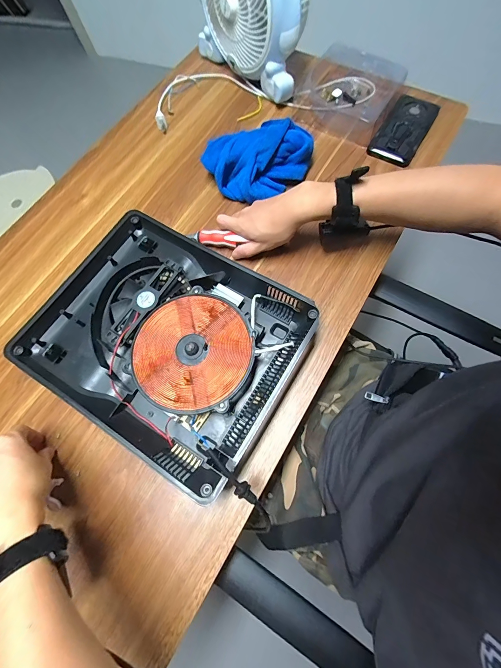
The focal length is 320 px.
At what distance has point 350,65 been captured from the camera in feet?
2.14

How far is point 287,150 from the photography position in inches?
20.04

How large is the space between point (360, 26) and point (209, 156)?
14.44 inches

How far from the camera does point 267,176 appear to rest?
0.53 metres

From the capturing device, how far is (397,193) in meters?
0.37

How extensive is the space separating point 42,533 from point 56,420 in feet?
0.62

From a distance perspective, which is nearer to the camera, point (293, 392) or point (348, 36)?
point (293, 392)

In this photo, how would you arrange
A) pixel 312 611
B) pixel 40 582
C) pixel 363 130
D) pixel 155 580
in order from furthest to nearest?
pixel 363 130
pixel 312 611
pixel 155 580
pixel 40 582

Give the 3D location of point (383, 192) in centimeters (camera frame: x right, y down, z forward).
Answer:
(16.7, -17.6, 37.7)

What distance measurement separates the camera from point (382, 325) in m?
0.72

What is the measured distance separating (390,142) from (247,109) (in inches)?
12.67

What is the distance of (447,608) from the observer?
8.55 inches

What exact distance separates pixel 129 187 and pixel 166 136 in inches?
5.86

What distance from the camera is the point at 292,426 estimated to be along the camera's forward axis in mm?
421

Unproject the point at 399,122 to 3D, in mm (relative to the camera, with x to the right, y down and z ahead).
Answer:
(276, -390, 553)

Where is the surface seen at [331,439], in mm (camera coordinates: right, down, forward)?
(137, 174, 525)

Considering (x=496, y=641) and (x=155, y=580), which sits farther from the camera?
(x=155, y=580)

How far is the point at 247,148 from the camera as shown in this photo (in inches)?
19.86

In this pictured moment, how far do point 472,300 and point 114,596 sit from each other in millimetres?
900

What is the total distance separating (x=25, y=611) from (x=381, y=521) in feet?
1.11

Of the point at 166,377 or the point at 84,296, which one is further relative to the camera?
the point at 84,296

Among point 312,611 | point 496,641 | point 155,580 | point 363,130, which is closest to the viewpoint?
point 496,641

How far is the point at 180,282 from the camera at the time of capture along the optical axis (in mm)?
490
